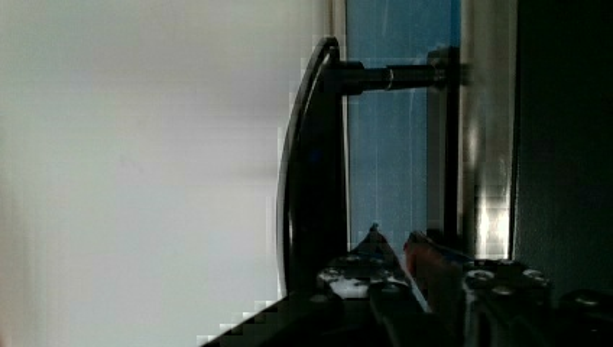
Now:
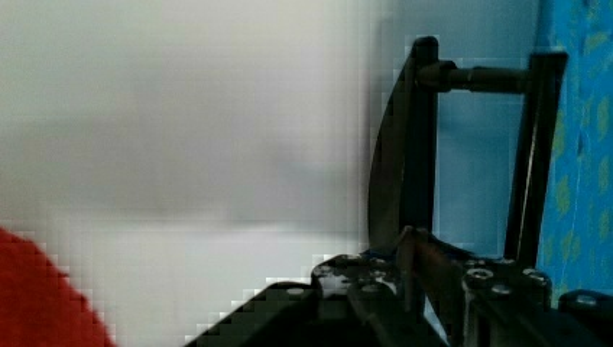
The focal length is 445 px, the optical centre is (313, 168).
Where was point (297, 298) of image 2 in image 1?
on the gripper
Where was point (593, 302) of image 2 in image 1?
on the gripper
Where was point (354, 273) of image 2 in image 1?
on the gripper
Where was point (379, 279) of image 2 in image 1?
on the gripper
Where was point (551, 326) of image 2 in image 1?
on the gripper
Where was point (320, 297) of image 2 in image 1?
on the gripper
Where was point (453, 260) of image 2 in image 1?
on the gripper
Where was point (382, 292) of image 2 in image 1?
on the gripper
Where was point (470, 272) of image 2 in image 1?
on the gripper
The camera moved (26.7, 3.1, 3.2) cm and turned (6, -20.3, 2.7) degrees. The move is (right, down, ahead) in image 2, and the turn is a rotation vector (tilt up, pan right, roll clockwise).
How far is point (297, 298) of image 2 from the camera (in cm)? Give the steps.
Match in image 1: it moves with the camera, so can't triangulate
Depth by eye ≈ 10.5 cm
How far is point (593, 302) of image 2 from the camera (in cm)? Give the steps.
Match in image 1: it moves with the camera, so can't triangulate
Depth by eye ≈ 10.5 cm
